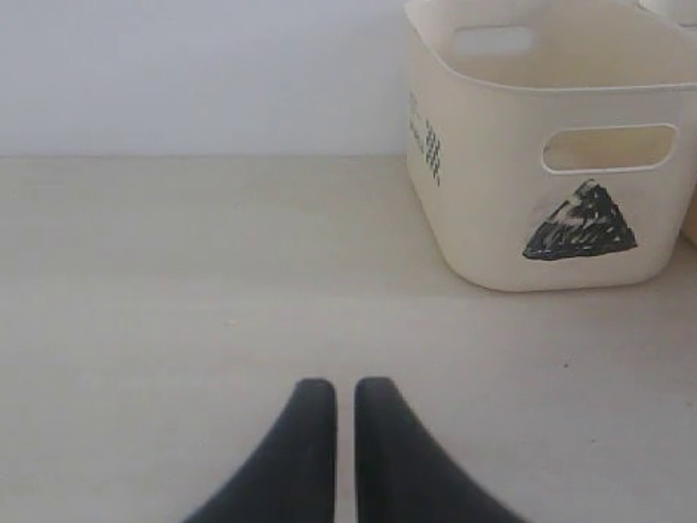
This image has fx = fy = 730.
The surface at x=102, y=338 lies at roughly 44.3 cm from the camera.
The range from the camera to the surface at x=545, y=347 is 43.4 cm.
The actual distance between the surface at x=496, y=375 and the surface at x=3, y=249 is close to 36.4 cm.
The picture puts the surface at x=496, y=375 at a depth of 41.2 cm.
